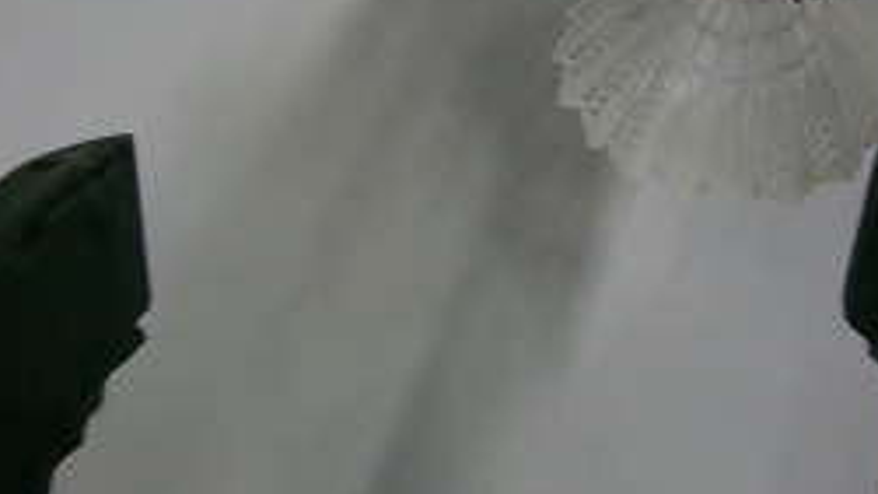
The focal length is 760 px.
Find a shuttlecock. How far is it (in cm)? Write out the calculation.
Position in the image: (729, 82)
Opposite edges: (606, 146), (854, 1)
Size in the image = √((854 - 606)² + (146 - 1)²) = 287 px
Actual size ≈ 5.8 cm
Depth = focal length × actual size / size in the image = 760 × 5.8 / 287 = 15.4 cm
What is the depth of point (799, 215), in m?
0.241
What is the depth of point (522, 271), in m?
0.231
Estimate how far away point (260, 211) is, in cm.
23.7
